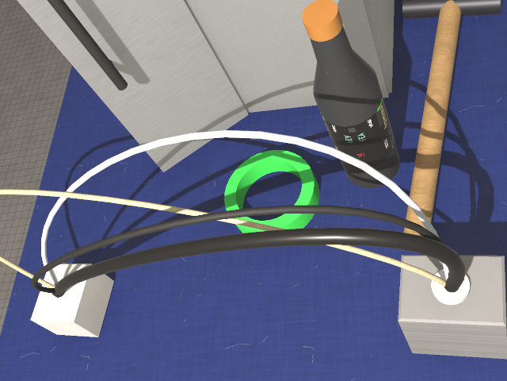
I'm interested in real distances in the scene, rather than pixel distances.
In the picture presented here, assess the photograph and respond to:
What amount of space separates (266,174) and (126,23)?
0.232 m

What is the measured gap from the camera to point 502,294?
50.2cm

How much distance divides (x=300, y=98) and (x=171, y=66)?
164 mm

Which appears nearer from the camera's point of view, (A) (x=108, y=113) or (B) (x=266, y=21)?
(B) (x=266, y=21)

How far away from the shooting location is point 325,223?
691mm

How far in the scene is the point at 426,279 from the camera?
52.8cm

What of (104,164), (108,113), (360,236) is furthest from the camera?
(108,113)

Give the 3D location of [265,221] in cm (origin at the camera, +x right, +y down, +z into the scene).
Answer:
(1.3, 3.3, 68.8)

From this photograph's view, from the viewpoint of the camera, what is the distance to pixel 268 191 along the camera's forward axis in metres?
0.737

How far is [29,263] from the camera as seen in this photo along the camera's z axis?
802 mm

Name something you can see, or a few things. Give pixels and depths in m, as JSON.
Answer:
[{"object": "hammer", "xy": [437, 91], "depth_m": 0.697}]

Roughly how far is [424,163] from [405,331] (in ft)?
0.630

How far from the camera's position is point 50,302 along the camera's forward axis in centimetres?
69.4

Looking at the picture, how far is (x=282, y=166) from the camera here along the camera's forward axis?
733mm

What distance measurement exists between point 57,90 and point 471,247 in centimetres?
177.3

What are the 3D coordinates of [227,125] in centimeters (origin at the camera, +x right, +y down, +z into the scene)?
(-3.2, -8.0, 79.6)

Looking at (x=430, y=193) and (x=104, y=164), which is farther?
(x=430, y=193)

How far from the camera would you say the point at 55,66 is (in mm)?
2196
